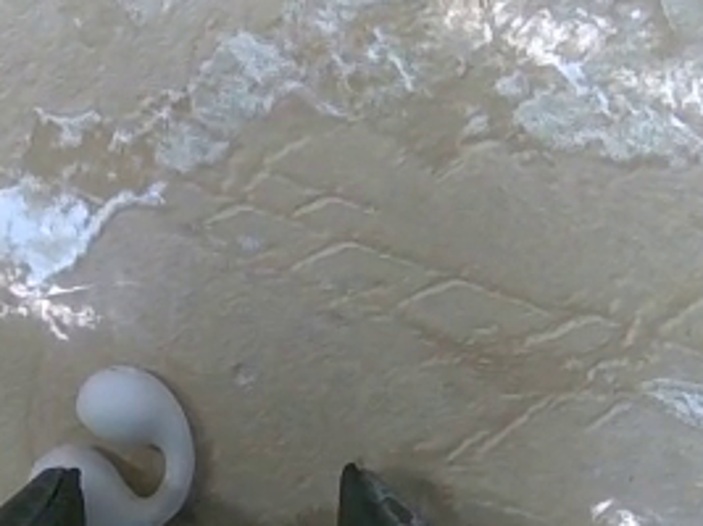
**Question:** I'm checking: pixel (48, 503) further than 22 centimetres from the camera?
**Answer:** No

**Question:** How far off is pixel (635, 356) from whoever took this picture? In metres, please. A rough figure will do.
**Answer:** Approximately 0.15 metres

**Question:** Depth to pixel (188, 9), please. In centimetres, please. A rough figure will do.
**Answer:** Approximately 15 centimetres

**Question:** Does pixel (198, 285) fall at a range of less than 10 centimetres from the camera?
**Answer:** No

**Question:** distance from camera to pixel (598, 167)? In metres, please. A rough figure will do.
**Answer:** Approximately 0.15 metres

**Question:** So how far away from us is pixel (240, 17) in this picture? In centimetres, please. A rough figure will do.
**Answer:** Approximately 15 centimetres

